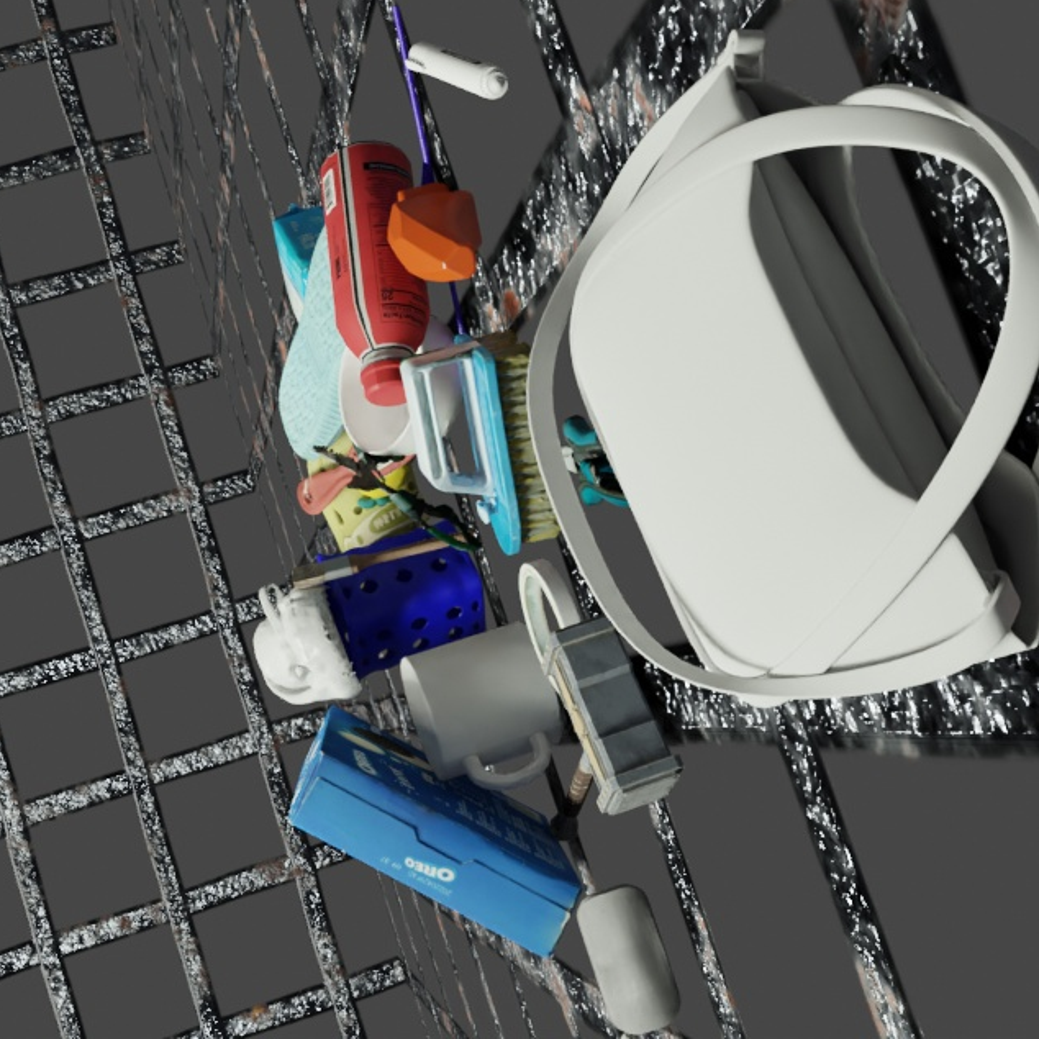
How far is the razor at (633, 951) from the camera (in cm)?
100.5
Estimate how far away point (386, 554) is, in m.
1.143
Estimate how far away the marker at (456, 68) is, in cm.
82.0
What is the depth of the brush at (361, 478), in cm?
123.1
